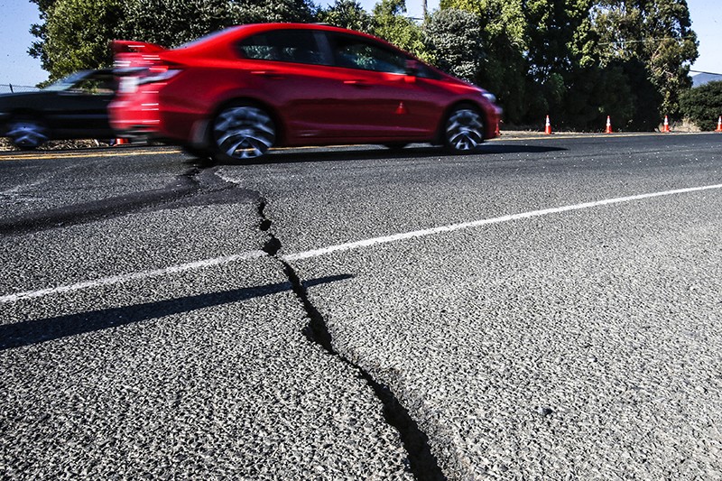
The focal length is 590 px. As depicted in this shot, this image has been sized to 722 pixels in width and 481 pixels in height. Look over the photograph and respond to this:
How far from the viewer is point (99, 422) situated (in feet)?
5.20

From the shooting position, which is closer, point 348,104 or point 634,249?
point 634,249

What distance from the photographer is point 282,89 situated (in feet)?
21.7

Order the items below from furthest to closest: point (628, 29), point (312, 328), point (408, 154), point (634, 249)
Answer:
point (628, 29)
point (408, 154)
point (634, 249)
point (312, 328)

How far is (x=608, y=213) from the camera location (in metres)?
4.29

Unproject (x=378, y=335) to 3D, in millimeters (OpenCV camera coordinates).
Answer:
(63, 340, 2129)

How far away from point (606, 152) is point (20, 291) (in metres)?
8.10

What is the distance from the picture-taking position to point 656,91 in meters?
45.0

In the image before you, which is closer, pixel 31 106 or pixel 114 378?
pixel 114 378

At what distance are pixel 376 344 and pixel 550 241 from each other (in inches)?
71.5

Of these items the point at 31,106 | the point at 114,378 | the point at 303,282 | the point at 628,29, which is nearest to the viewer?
the point at 114,378

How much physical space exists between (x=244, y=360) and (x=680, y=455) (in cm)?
126

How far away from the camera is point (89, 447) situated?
1479 millimetres

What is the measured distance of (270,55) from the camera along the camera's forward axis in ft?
21.9

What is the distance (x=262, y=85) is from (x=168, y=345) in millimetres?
4929

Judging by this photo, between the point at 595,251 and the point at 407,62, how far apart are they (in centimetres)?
469

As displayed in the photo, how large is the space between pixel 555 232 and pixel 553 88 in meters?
31.1

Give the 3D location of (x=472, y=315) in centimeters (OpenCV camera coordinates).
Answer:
(44, 29, 232)

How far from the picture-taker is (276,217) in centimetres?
410

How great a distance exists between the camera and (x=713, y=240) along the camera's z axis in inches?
141

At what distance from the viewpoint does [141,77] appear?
244 inches

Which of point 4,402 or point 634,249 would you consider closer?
point 4,402

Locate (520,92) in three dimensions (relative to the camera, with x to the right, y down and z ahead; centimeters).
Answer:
(786, -731, 2930)
